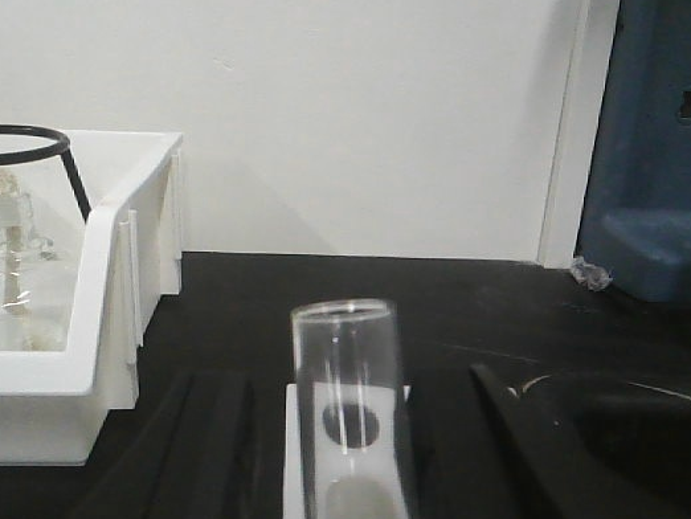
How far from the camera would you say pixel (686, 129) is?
51 cm
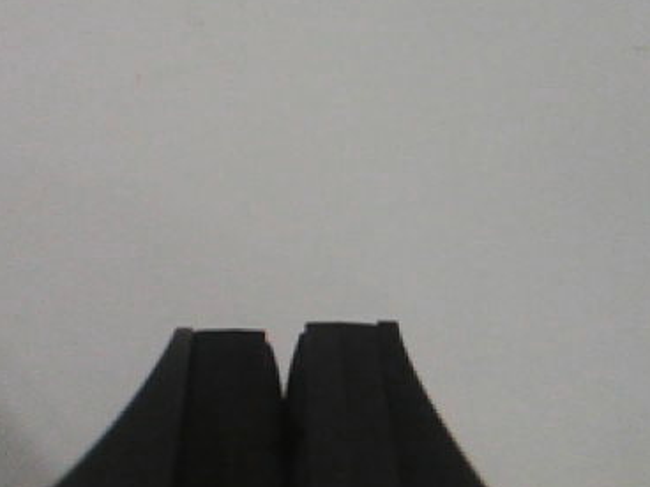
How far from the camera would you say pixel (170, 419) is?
9 cm
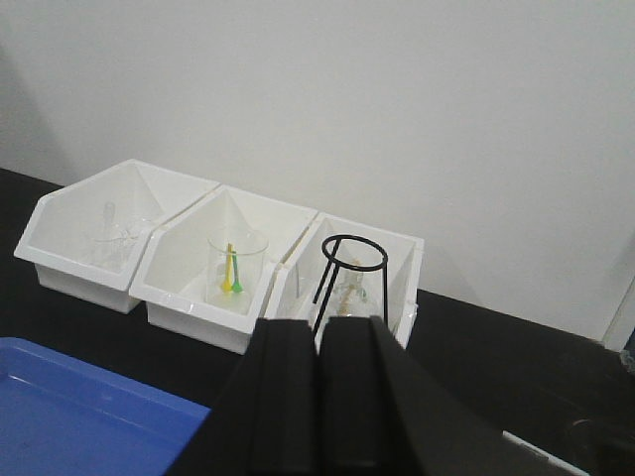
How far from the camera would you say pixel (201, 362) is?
56 cm
